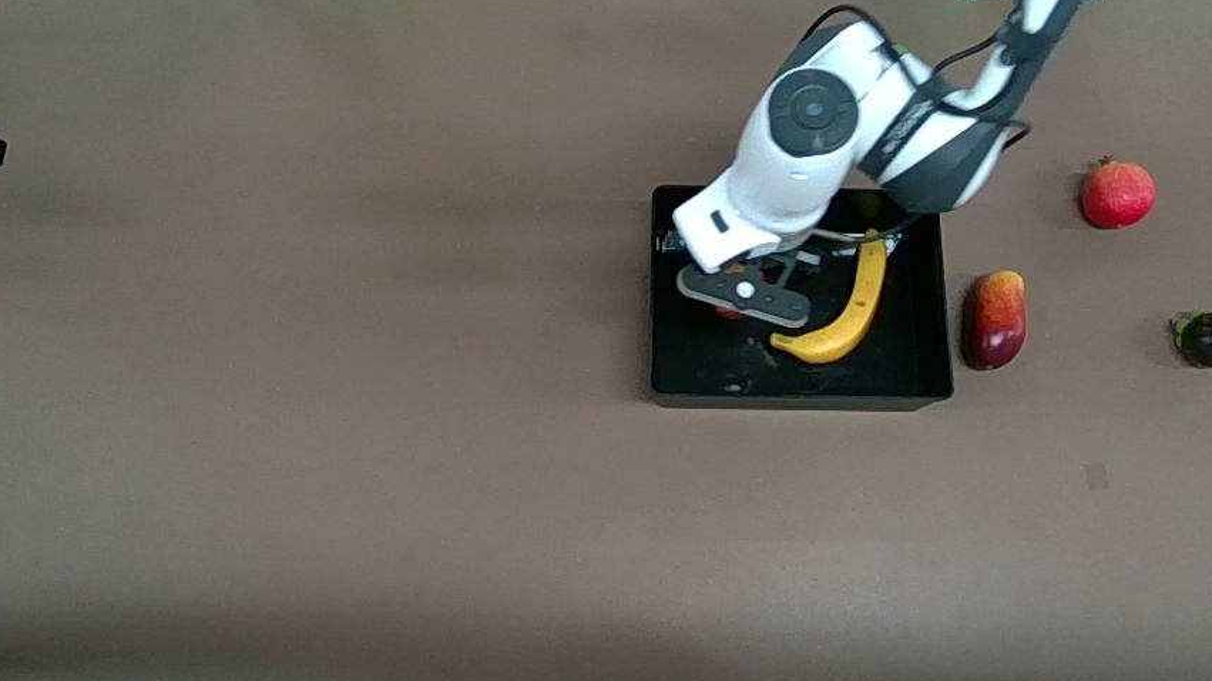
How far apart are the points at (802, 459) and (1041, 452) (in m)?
0.271
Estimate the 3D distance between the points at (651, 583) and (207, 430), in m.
0.536
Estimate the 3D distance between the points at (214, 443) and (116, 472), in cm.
11.0
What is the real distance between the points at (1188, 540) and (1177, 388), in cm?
17.3
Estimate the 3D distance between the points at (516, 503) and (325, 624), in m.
0.237
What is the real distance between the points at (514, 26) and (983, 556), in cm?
87.3
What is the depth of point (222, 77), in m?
1.216
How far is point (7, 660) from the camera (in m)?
0.986
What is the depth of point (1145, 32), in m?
1.232
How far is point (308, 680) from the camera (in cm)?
97.8
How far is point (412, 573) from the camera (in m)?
1.012
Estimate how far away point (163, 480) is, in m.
1.046
